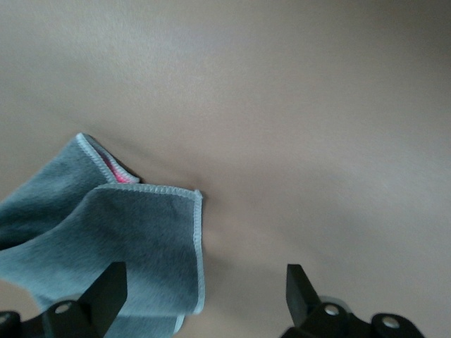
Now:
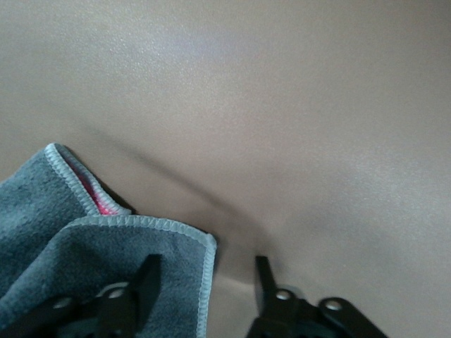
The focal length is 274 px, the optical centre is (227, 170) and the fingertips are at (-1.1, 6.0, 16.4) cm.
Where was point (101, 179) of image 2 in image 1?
[116, 157]
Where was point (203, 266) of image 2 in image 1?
[193, 214]
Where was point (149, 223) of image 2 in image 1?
[151, 189]
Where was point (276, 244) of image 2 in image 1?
[246, 197]
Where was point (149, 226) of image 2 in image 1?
[150, 191]
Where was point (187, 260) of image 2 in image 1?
[181, 214]
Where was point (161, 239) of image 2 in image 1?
[160, 200]
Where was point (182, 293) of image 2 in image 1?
[180, 235]
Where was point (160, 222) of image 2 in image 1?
[158, 188]
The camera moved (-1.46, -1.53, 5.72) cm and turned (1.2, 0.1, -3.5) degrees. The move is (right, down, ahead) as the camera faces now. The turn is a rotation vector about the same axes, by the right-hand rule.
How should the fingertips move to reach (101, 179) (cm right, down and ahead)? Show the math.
In image 1: (116, 157)
Lens distortion: small
With the camera's turn undone = (116, 157) rotated by (-1.2, -0.1, 3.5) degrees = (116, 156)
Parallax in y = 156 - 179 = -23 px
Pixels from centre = 156 - 170 = -14 px
Depth = (focal length * move down - pixels from centre * move ahead) / parallax = (274 * (-1.53) - (-14) * 5.72) / (-23) = (-419.22 - (-80.08)) / (-23) = -339.14 / (-23) = 14.7 cm
Right of the camera = (x - centre x) * depth / focal length = (101 - 227) * 14.7 / 274 = -6.8 cm
Down from the camera = (y - centre y) * depth / focal length = (179 - 170) * 14.7 / 274 = 0.5 cm
From the fingertips = (right, down, depth) - fingertips = (-6.8, 0.5, 14.7) - (-1.1, 6.0, 16.4) = (-5.7, -5.5, -1.7) cm
Between the fingers? no
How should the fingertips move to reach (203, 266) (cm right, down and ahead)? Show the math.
In image 1: (193, 214)
Lens distortion: small
With the camera's turn undone = (193, 214) rotated by (-1.2, -0.1, 3.5) degrees = (190, 218)
Parallax in y = 218 - 266 = -48 px
Pixels from centre = 218 - 170 = 48 px
Depth = (focal length * move down - pixels from centre * move ahead) / parallax = (274 * (-1.53) - 48 * 5.72) / (-48) = (-419.22 - 274.56) / (-48) = -693.78 / (-48) = 14.5 cm
Right of the camera = (x - centre x) * depth / focal length = (203 - 227) * 14.5 / 274 = -1.3 cm
Down from the camera = (y - centre y) * depth / focal length = (266 - 170) * 14.5 / 274 = 5.1 cm
From the fingertips = (right, down, depth) - fingertips = (-1.3, 5.1, 14.5) - (-1.1, 6.0, 16.4) = (-0.2, -0.9, -1.9) cm
Between the fingers? maybe
